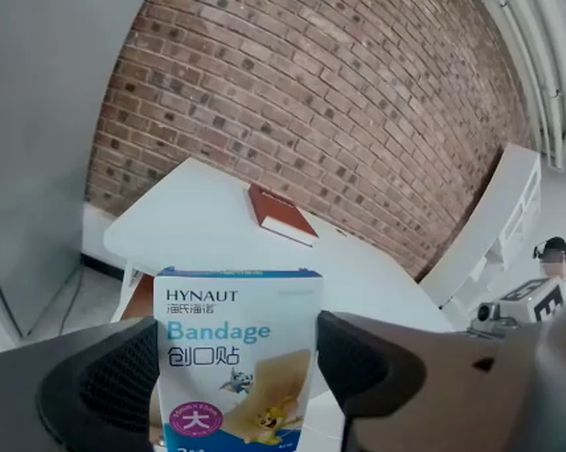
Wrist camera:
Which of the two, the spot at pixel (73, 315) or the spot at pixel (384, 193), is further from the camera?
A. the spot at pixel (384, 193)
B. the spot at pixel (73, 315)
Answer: A. the spot at pixel (384, 193)
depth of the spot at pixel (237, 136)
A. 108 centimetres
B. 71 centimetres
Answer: B. 71 centimetres
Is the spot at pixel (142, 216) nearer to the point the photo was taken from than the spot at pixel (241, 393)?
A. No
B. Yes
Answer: A. No
